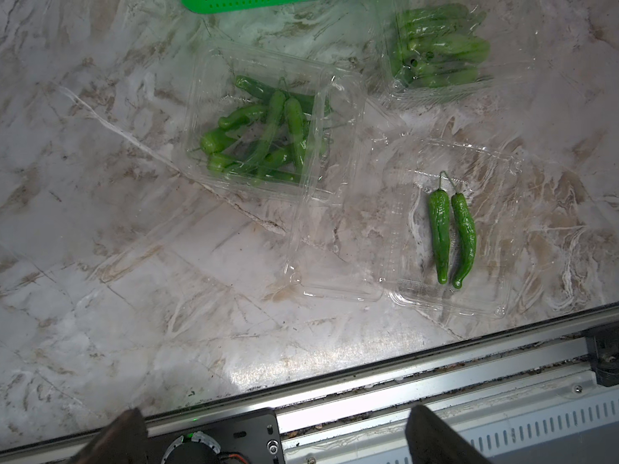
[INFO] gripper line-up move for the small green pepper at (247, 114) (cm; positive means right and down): [-3.3, -8.2]
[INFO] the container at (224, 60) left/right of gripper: left
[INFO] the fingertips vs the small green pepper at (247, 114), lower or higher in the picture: lower
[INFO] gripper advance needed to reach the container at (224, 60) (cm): 33.5
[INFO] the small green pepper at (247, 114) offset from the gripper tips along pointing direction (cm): 27.2
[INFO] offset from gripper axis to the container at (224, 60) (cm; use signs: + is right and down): [-6.2, -13.5]
